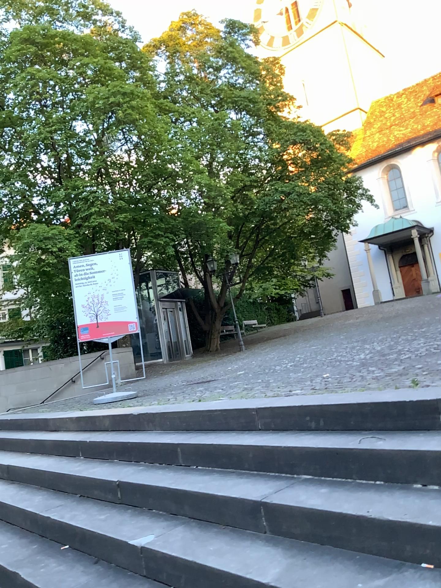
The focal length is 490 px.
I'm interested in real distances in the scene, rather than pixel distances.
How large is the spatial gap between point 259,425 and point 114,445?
4.56 feet

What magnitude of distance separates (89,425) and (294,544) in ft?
9.28

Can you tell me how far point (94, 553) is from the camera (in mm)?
2689

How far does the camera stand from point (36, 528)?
3178 millimetres

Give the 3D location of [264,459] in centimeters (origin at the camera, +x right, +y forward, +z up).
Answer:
(24, 260, -92)

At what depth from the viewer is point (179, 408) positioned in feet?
12.3

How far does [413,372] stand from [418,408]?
1527 mm

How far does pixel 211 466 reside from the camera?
9.40ft

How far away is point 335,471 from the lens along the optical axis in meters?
2.26

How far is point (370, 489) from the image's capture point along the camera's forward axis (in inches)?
79.6

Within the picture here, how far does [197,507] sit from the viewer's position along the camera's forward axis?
99.0 inches

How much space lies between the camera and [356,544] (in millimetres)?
1828

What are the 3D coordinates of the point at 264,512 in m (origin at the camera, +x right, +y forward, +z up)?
(0.20, 2.18, -1.00)

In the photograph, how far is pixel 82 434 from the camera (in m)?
4.28

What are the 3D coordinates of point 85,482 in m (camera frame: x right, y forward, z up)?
(-0.95, 3.45, -1.38)
